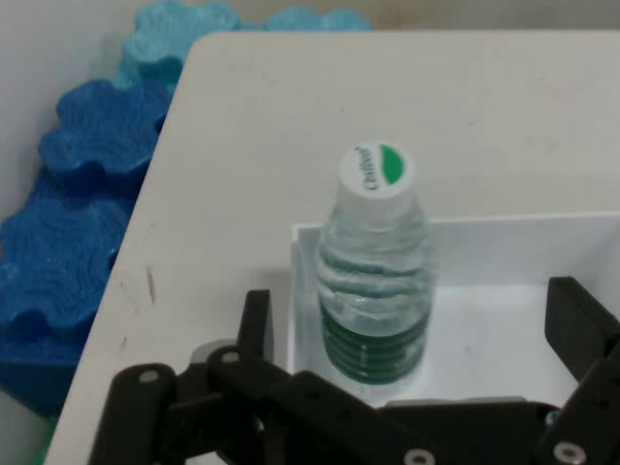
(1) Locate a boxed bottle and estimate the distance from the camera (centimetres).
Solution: 373,279, 30.9 cm
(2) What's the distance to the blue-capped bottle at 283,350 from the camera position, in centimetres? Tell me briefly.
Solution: I can't see the blue-capped bottle here.
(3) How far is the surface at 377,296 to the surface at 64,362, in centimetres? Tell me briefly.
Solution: About 30.5 cm apart.
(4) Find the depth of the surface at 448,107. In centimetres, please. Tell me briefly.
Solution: 55.8 cm or so.
